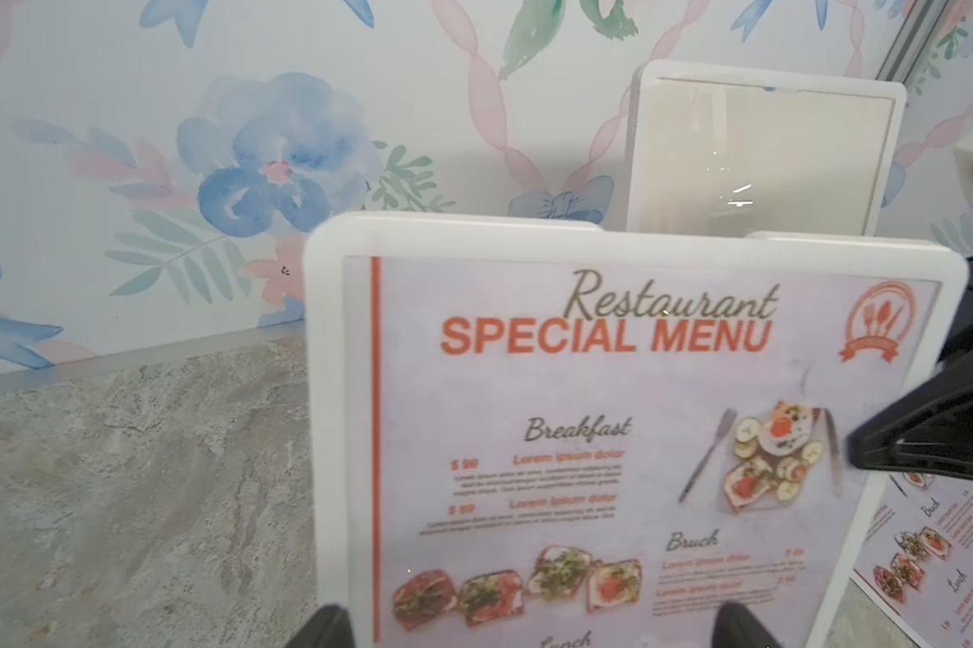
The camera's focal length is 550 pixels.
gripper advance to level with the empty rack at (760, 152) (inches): 13.2
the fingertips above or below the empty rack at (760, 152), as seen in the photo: below
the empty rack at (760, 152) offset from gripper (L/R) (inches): right 6.3
